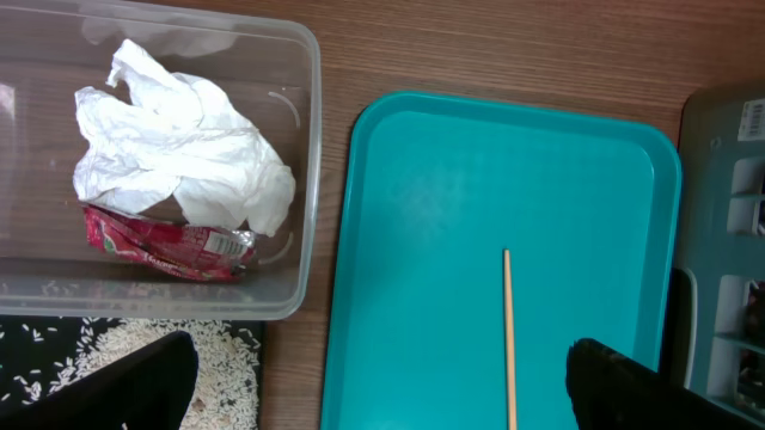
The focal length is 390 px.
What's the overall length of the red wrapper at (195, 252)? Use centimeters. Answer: Probably 12.3 cm.
